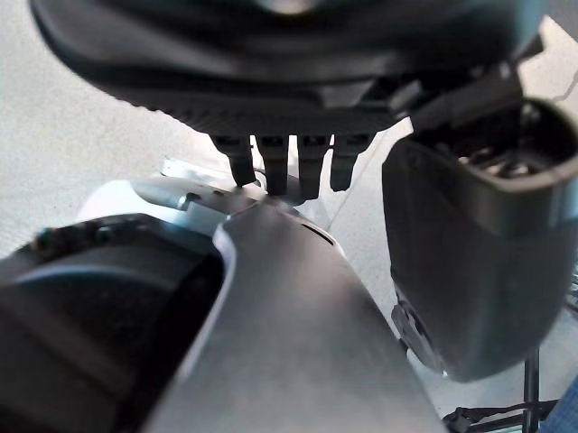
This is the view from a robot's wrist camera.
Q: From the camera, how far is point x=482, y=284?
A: Approximately 8.0 cm.
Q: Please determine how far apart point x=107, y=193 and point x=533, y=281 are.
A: Best guess: 13.8 cm.
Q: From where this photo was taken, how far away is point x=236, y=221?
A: I'd say 8.6 cm.
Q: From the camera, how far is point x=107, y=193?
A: Point x=107, y=193 sits about 9.8 cm away.
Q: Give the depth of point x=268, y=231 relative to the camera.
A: It's about 8.7 cm away.
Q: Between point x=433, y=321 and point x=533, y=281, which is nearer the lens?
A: Point x=533, y=281, it seems.
